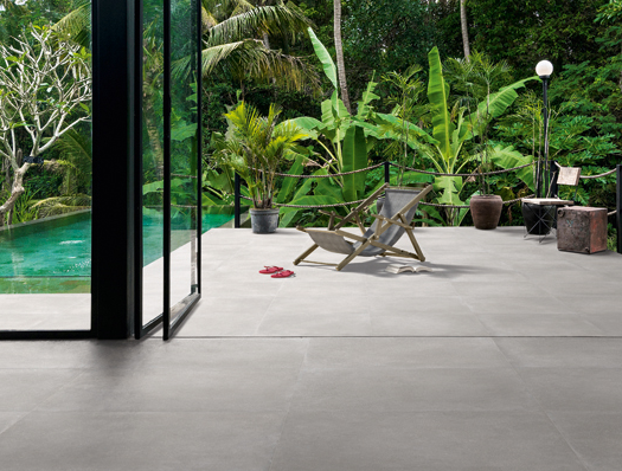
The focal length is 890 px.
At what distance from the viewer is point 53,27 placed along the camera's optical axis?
486cm

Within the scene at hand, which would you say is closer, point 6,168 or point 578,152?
point 6,168

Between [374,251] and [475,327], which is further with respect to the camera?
[374,251]

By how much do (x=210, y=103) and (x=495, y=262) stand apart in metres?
7.93

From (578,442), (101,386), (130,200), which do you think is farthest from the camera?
(130,200)

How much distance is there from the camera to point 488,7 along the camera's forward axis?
15.0 m

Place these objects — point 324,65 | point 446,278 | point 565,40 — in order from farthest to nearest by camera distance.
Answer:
point 565,40
point 324,65
point 446,278

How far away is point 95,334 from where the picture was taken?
479cm

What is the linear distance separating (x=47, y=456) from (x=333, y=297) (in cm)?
337

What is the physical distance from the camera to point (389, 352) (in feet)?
14.4

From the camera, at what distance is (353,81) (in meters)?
15.8

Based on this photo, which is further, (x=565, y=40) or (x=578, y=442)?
(x=565, y=40)

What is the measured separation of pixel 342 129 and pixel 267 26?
15.7ft

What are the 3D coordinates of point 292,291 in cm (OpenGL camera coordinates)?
(-13, -40, -633)

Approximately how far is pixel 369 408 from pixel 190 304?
7.77ft

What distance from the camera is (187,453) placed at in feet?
9.45

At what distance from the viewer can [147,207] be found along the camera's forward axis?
4.93 metres

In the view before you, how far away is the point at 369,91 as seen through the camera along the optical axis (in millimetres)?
11333

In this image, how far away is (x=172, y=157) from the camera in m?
5.14

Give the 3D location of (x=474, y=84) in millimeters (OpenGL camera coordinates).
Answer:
(2492, 2307, -13425)

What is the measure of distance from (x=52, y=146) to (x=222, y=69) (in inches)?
397

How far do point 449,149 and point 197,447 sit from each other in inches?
329

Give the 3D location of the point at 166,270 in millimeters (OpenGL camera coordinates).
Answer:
(-775, -185, -4756)
